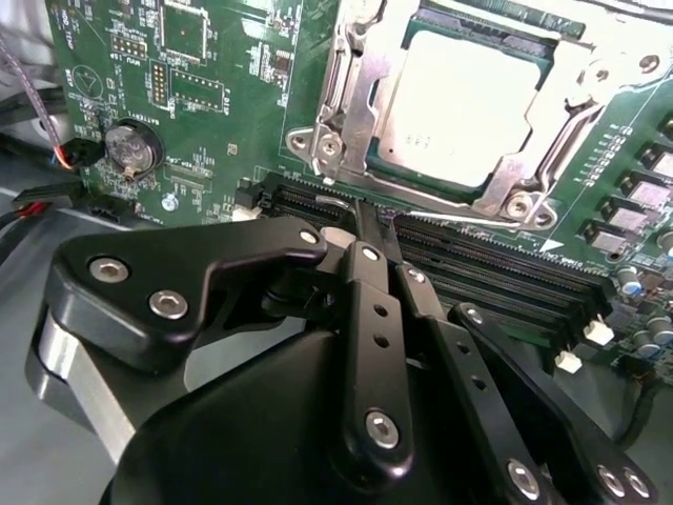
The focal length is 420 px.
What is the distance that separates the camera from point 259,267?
0.096 meters

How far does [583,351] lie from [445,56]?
0.125 metres

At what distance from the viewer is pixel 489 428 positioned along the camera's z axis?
71 mm

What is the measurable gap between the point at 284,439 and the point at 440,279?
5.02 inches

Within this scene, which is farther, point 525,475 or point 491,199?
point 491,199

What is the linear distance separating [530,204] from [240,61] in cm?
11.1

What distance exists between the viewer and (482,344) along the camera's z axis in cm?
10.8

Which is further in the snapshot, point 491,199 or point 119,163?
point 119,163

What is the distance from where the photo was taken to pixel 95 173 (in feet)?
0.608

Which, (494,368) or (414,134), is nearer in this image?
(494,368)

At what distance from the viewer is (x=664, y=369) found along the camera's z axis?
0.186 meters

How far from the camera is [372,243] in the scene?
0.128 meters

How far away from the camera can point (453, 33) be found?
0.382 feet

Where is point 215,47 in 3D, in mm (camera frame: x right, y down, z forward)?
(-40, -68, 139)

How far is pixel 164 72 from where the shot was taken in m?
0.148

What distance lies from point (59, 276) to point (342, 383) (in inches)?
1.95

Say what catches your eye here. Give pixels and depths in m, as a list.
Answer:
- lowered cpu cover [359,117]: 0.136 m

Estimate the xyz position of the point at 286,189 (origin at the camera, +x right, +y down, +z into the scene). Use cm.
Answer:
(-1.9, -2.3, 16.3)
